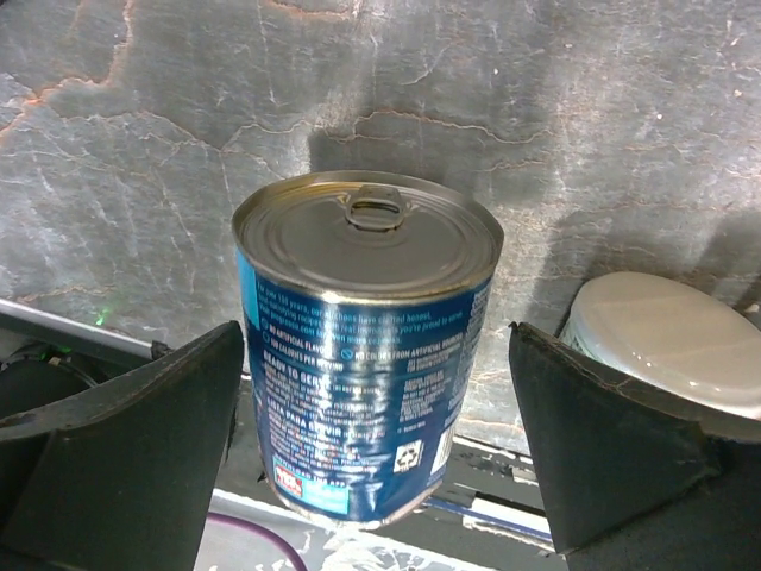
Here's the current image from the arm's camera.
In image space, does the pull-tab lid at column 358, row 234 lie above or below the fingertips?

In the picture, the pull-tab lid at column 358, row 234 is above the fingertips.

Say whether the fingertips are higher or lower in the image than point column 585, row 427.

The fingertips are higher in the image.

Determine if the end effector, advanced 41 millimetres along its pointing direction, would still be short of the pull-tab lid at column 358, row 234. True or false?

False

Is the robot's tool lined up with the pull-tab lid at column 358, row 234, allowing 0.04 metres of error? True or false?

True

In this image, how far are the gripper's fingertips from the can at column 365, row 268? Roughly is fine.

3 centimetres from the fingertips.

